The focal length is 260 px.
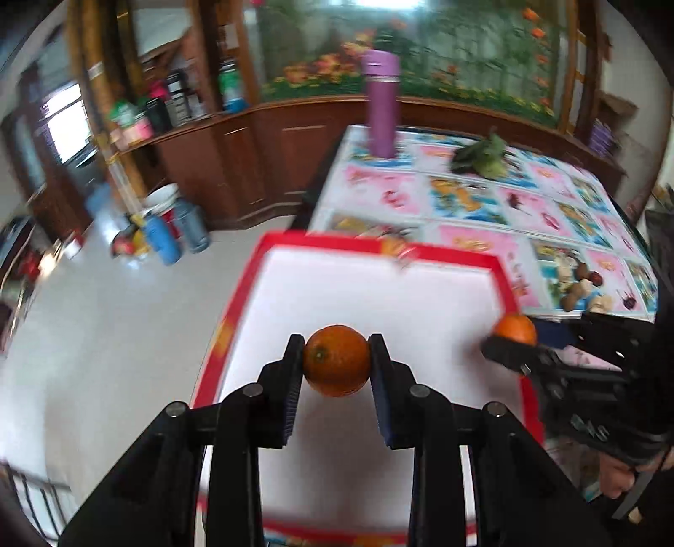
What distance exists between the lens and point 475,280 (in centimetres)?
25.7

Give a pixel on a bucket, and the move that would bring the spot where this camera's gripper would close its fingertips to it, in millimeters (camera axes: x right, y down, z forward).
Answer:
(164, 202), offset (-1053, -501, 1185)

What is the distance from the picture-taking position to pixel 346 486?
0.137m

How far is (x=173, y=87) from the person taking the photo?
1.014 metres

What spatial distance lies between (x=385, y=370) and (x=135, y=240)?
213.6cm

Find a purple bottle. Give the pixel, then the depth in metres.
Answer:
(382, 110), 0.401 metres

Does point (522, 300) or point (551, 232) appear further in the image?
point (551, 232)

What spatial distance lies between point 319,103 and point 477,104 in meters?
0.820

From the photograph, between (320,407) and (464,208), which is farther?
(464,208)

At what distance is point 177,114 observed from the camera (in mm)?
1128

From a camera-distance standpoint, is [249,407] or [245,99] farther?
[245,99]

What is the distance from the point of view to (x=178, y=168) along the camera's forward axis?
4.013ft

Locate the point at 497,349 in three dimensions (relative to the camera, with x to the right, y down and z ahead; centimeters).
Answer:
(10.2, 4.5, 13.3)

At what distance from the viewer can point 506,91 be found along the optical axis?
885 millimetres

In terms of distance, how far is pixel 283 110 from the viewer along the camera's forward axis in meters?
1.103

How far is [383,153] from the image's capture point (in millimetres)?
467

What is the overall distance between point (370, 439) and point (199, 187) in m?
1.580

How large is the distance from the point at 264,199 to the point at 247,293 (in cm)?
141.9

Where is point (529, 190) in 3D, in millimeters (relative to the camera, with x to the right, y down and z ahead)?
(395, -175, 391)

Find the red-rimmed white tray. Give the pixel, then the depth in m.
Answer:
(442, 257), 0.260 m
